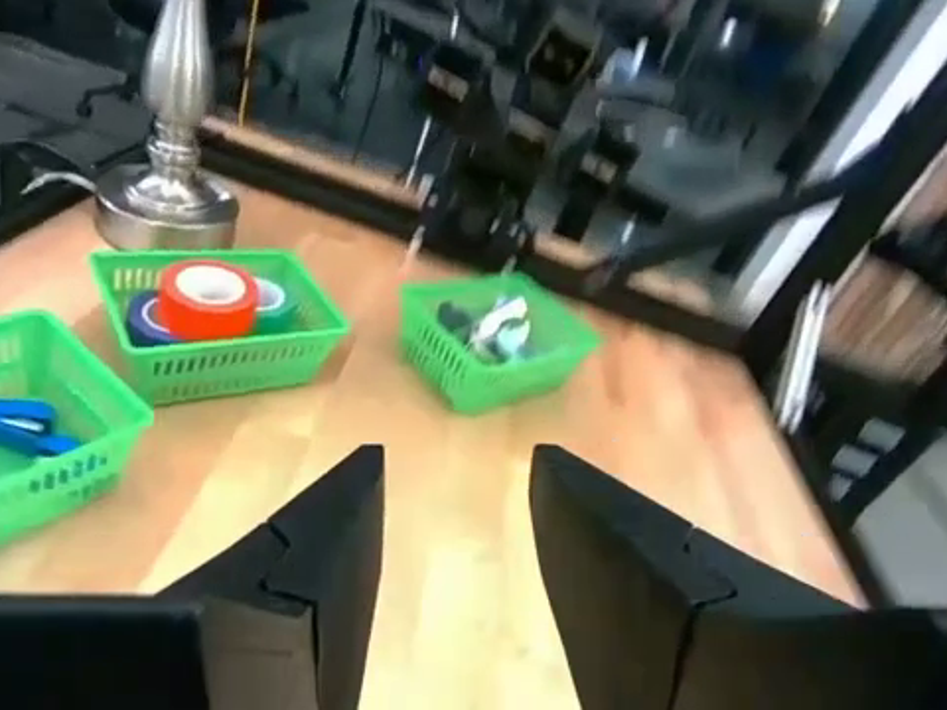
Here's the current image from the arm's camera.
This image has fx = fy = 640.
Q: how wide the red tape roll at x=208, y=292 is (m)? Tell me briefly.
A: Close to 0.060 m.
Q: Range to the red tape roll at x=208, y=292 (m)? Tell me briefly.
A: Somewhere near 0.405 m.
